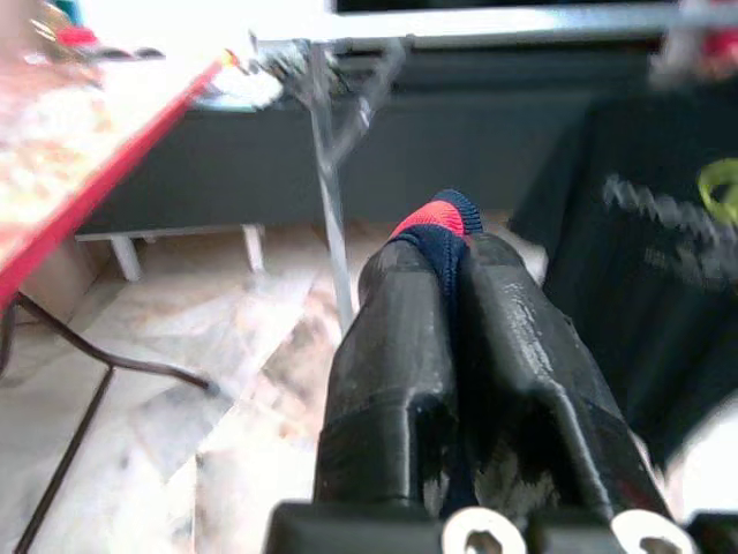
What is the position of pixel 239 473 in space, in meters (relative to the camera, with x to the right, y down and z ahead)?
(-0.262, 0.412, 0.937)

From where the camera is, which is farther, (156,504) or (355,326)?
(156,504)

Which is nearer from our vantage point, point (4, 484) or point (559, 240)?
point (559, 240)

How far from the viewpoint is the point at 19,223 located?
0.282 metres

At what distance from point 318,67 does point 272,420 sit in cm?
81.6

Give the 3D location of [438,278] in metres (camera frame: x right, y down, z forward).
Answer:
(0.012, 0.001, 0.077)

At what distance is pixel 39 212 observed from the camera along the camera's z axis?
29.7cm

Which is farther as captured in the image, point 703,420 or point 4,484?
point 4,484

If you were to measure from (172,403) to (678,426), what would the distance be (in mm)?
1023

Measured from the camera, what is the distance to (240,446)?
0.989 meters

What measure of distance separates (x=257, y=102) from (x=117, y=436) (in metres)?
0.847

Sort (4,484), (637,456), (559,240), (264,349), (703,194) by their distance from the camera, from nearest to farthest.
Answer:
(637,456) < (703,194) < (559,240) < (4,484) < (264,349)

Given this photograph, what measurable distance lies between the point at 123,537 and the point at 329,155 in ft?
2.609

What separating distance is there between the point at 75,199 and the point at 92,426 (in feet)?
2.874

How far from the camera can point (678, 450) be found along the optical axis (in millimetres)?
764

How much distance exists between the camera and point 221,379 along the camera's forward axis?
114.8 centimetres

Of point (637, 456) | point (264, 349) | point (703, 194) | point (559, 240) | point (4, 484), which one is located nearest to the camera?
point (637, 456)

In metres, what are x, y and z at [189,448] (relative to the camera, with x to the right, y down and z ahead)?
(-0.380, 0.378, 0.981)

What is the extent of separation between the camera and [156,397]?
109.2 cm

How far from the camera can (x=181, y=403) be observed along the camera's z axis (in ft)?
3.542

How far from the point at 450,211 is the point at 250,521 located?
3.064ft

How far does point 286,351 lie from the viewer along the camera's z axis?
1229 millimetres

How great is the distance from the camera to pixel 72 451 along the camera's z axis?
0.827 meters
